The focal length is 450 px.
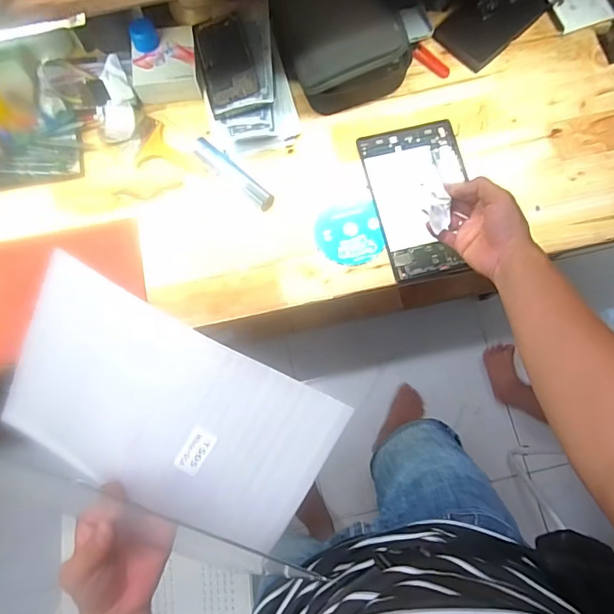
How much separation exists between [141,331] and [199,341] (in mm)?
46

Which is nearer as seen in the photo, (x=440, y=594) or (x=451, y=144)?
(x=440, y=594)

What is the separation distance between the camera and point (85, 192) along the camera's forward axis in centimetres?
71.0

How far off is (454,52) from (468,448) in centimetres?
101.1

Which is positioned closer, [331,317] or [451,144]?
[451,144]

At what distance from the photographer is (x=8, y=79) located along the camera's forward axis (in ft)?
2.331

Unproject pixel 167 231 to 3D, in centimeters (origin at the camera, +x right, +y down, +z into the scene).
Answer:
(-21.8, -11.6, 69.4)

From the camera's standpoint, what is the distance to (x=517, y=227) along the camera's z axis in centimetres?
48.3

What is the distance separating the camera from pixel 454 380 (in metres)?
1.288

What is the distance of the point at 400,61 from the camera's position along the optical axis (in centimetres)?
70.4

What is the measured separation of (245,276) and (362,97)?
332 mm

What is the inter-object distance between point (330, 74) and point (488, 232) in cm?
34.3

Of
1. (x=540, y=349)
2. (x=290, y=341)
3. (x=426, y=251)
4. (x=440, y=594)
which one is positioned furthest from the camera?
(x=290, y=341)

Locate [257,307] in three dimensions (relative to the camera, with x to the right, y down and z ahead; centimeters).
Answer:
(-7.5, 0.1, 66.8)

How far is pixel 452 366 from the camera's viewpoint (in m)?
1.285

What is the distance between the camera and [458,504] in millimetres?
539

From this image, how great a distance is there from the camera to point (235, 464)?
356 mm

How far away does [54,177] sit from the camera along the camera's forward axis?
699 mm

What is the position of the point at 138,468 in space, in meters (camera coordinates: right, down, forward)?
(-0.139, 0.133, 0.354)

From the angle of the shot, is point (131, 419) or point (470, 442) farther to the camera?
point (470, 442)

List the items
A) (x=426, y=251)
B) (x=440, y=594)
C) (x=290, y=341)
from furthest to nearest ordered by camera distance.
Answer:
(x=290, y=341) > (x=426, y=251) > (x=440, y=594)

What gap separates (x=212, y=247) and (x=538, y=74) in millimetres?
592

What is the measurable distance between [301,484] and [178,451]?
4.14 inches
